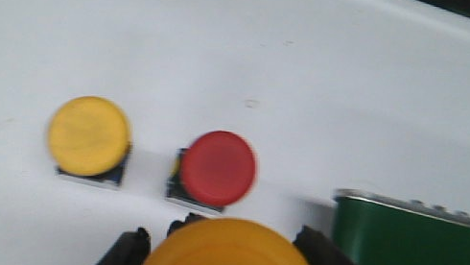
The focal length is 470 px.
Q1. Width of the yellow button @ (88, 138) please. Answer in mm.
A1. 36 mm

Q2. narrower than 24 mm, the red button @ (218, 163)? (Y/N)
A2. N

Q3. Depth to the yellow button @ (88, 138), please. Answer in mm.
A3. 217 mm

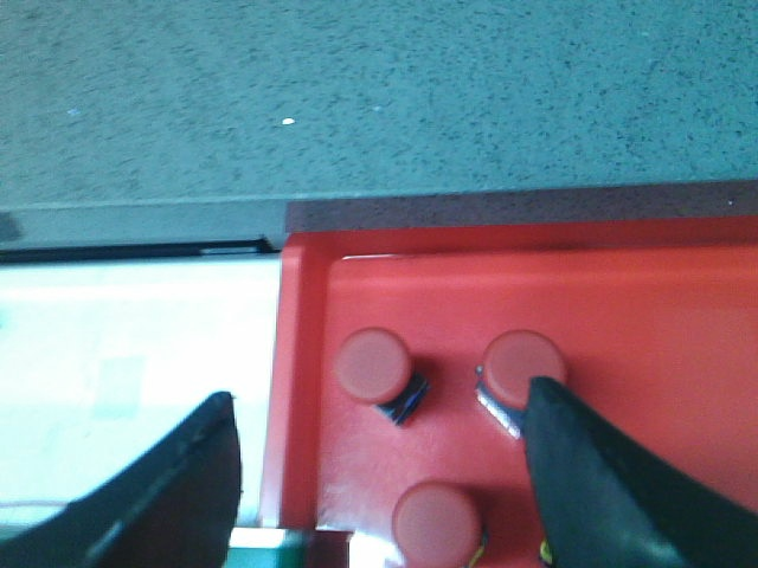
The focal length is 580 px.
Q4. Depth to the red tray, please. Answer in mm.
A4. 344 mm

